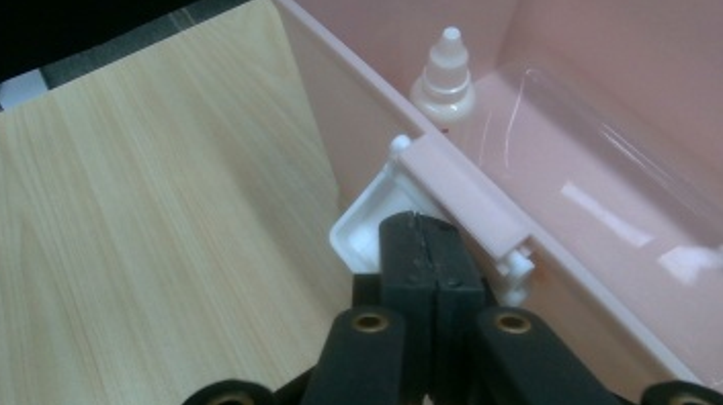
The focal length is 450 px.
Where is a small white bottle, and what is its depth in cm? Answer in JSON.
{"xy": [443, 91], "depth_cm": 19.0}
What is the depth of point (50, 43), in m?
0.450
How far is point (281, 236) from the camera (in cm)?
23.4
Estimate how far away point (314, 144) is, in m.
0.262
